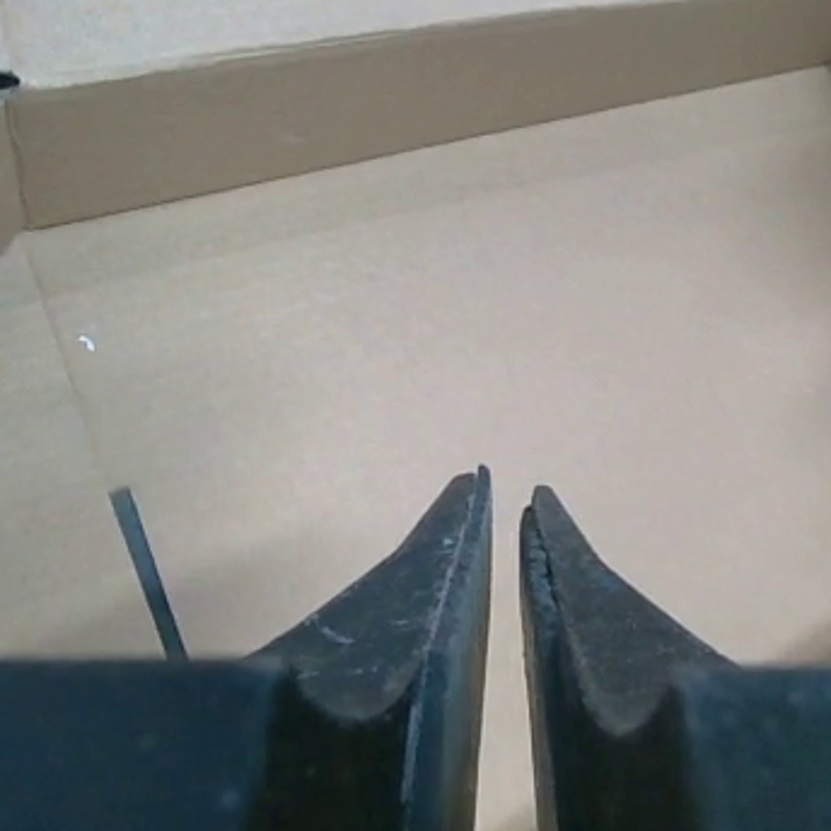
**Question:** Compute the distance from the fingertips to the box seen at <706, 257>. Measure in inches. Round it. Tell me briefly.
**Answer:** It's 6 inches.

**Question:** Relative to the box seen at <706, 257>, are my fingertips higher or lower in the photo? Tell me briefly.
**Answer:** The fingertips are lower in the photo.

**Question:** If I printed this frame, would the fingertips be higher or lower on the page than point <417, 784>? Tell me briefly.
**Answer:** In the frame, the fingertips appear higher than point <417, 784>.

